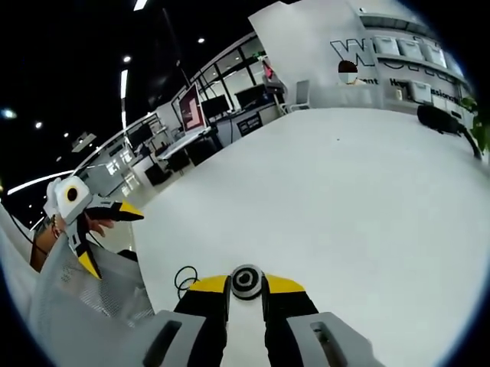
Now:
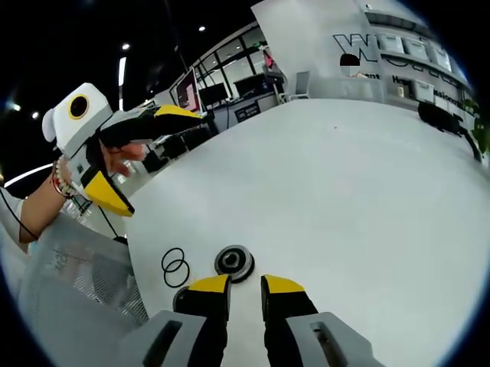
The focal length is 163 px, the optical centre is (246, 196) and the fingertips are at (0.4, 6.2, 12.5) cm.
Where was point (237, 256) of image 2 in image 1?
[250, 275]
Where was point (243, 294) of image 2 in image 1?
[255, 310]
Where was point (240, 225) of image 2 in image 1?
[247, 239]
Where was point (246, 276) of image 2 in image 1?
[258, 294]
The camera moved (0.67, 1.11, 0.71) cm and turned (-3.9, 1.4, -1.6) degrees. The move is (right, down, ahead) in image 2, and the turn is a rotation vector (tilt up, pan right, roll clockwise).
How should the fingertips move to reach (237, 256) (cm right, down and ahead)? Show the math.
Same point in image 1: (250, 275)
Lens distortion: small
Corrected for the turn = (250, 275) rotated by (3.9, -1.4, 1.6) degrees = (244, 262)
Shift in x = 244 − 237 = 7 px, too small to triangulate
Depth by eye ≈ 16.2 cm
Right of the camera ≈ -0.9 cm
Down from the camera ≈ 6.3 cm
Offset = (right, down, depth) − fingertips = (-0.9, 6.3, 16.2) − (0.4, 6.2, 12.5) = (-1.3, 0.1, 3.7) cm
Between the fingers? no
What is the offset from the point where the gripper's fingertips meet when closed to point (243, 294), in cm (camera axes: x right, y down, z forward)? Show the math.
Same point in image 1: (255, 310)
Lens distortion: too large to triangulate
Depth by eye ≈ 14.6 cm
Right of the camera ≈ -0.4 cm
Down from the camera ≈ 10.1 cm
Offset = (right, down, depth) − fingertips = (-0.4, 10.1, 14.6) − (0.4, 6.2, 12.5) = (-0.8, 3.9, 2.1) cm
Between the fingers? no
